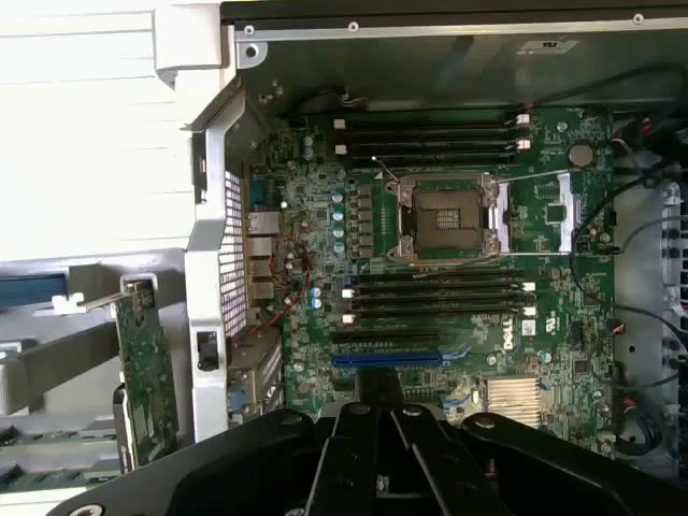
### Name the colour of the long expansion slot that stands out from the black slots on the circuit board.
Blue

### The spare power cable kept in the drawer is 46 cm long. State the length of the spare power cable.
The spare power cable is 46 cm long.

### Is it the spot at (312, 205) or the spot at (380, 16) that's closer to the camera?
The spot at (380, 16) is nearer the lens.

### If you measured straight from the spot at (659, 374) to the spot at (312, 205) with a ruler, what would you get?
About 34.9 cm apart.

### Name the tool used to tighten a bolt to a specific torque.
A torque wrench is used to tighten a bolt to a specific torque.

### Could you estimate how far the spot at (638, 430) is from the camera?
Maybe 37.1 cm.

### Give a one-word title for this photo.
Electronics

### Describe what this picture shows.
A black gripper reaches over the inside of an open computer case, where a green Dell circuit board with an open processor socket, black memory slots and loose cables can be seen.

